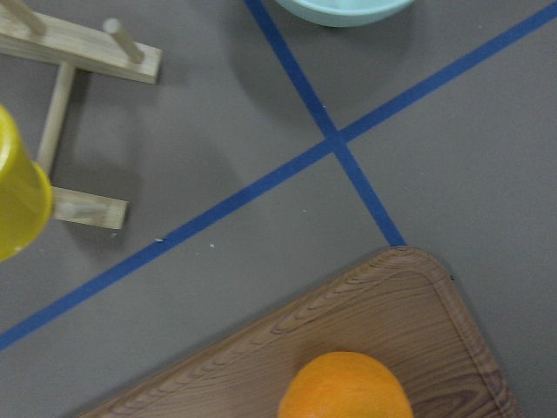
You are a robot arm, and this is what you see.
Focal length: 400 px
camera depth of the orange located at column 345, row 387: 22.0 centimeters
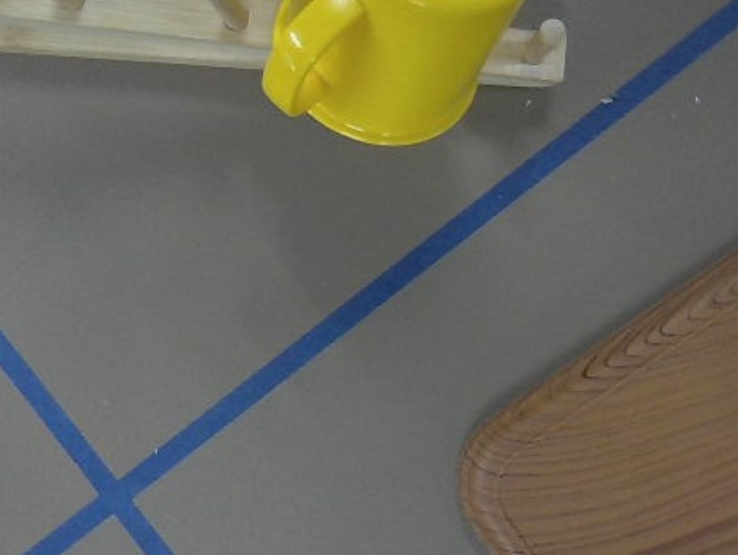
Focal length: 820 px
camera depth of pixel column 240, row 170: 33.9 centimeters
